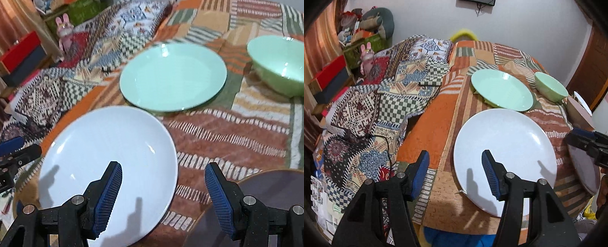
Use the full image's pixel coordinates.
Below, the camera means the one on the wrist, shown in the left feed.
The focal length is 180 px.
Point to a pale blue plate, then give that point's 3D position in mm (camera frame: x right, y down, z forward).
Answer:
(107, 145), at (-58, 29, 227)

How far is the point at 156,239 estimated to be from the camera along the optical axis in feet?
0.46

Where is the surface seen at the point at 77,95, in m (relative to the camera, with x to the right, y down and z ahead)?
(-0.228, -0.087, 0.499)

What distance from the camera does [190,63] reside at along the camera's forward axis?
303mm

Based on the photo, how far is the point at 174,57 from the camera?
1.056 ft

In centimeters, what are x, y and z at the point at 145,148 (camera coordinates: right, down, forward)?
(-0.8, 3.0, 20.9)

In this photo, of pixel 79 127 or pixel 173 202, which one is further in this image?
pixel 79 127

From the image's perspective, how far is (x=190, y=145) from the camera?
0.646ft

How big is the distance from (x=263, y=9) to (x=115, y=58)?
0.56 meters

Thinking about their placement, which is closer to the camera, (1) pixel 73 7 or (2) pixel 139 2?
(2) pixel 139 2

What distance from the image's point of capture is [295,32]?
0.34 metres

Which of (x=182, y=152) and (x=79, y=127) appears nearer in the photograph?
(x=182, y=152)

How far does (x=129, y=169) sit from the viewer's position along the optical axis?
0.659 feet

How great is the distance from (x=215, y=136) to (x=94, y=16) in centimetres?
147.8

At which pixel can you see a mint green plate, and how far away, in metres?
[173, 77], 0.292 metres

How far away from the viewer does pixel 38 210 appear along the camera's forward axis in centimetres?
6.6

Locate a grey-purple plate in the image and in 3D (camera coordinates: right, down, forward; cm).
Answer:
(302, 189), at (14.1, 6.4, 11.2)

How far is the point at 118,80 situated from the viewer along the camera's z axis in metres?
0.32

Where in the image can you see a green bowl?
(288, 66)

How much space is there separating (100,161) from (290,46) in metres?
0.36

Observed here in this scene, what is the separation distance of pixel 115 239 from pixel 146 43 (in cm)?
51.6
